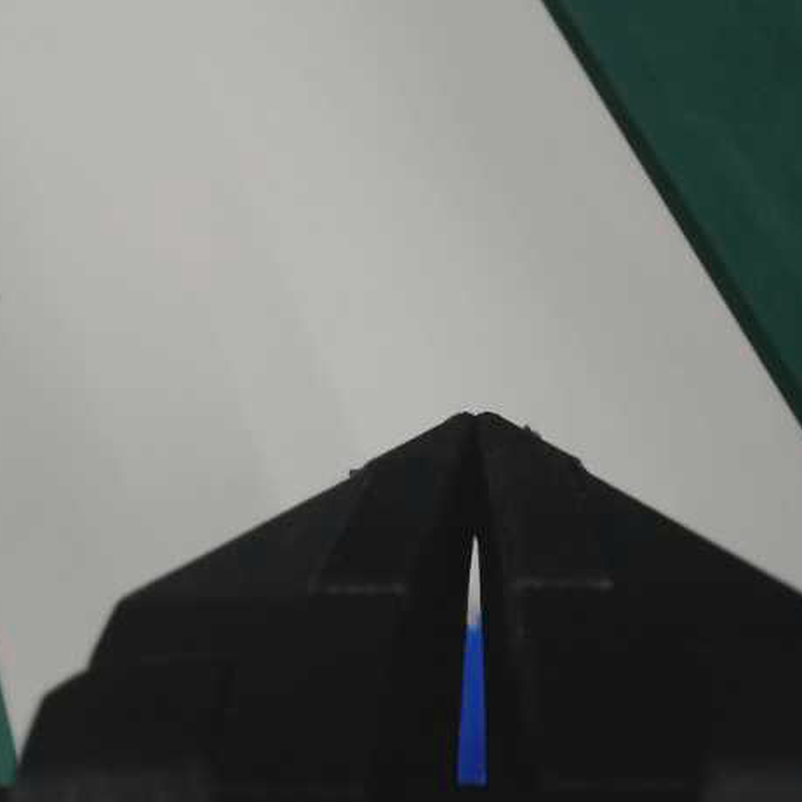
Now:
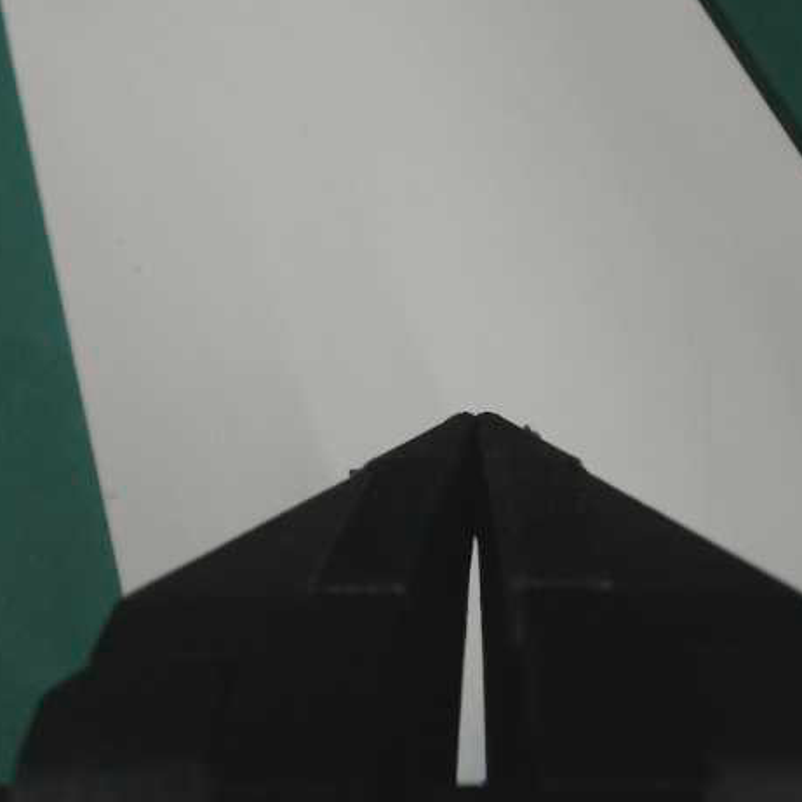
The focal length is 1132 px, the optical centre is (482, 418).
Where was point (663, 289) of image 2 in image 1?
[529, 329]
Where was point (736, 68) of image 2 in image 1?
[598, 110]
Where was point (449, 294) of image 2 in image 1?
[321, 331]
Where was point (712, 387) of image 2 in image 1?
[576, 425]
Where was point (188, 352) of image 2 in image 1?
[55, 387]
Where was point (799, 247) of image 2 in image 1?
[657, 289]
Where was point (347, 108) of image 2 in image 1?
[215, 139]
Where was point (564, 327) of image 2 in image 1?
[434, 366]
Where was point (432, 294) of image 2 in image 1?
[304, 331]
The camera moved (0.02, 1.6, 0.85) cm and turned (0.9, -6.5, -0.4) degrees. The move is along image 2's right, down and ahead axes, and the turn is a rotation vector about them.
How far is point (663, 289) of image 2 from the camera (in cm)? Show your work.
Same point in image 1: (529, 329)
Lens distortion: small
Without the rotation = (529, 329) rotated by (-0.9, 6.5, 0.4) degrees = (659, 347)
Parallax in y = 347 - 289 = 58 px
Pixels from centre = 347 - 418 = -71 px
Depth = (focal length × move down - pixels from centre × move ahead) / parallax = (1132 × 1.6 - (-71) × 0.85) / 58 = (1811.2 - (-60.35)) / 58 = 1871.55 / 58 = 32.3 cm
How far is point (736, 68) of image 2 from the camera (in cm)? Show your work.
Same point in image 1: (598, 110)
Lens distortion: small
Without the rotation = (598, 110) rotated by (-0.9, 6.5, 0.4) degrees = (731, 125)
Parallax in y = 125 - 68 = 57 px
Pixels from centre = 125 - 418 = -293 px
Depth = (focal length × move down - pixels from centre × move ahead) / parallax = (1132 × 1.6 - (-293) × 0.85) / 57 = (1811.2 - (-249.05)) / 57 = 2060.25 / 57 = 36.1 cm
